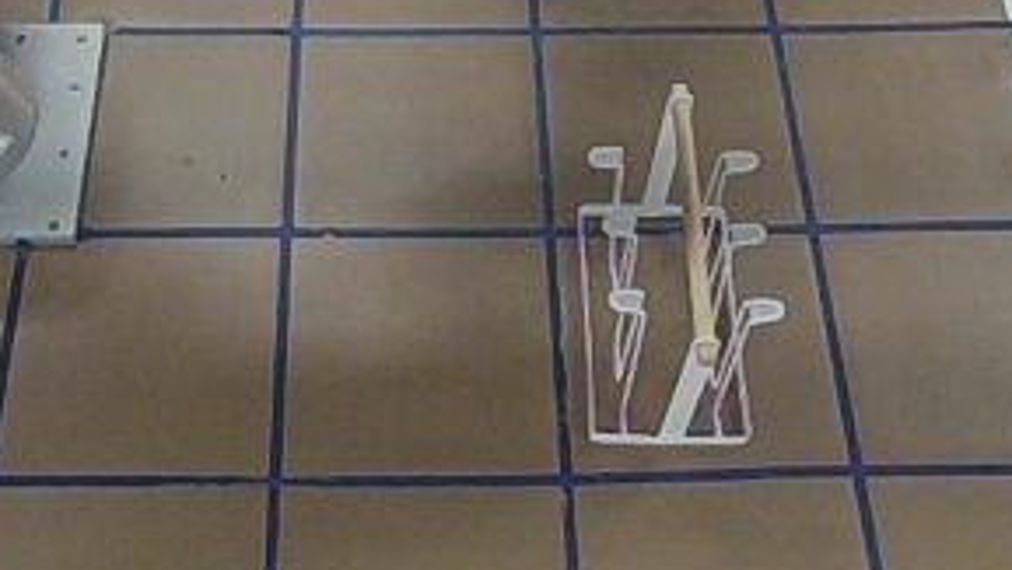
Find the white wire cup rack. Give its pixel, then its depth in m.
(667, 319), 1.132 m
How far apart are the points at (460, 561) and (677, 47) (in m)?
0.575
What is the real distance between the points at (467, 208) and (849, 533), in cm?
43.6
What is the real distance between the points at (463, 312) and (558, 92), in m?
0.263
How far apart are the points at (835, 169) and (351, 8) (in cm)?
50.4
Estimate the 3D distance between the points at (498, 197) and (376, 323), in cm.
17.3
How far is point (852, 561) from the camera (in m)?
1.024
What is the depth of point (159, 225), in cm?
118.7
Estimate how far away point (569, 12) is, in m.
1.308
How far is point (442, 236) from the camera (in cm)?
118.1
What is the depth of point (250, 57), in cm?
128.5
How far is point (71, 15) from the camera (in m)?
1.307
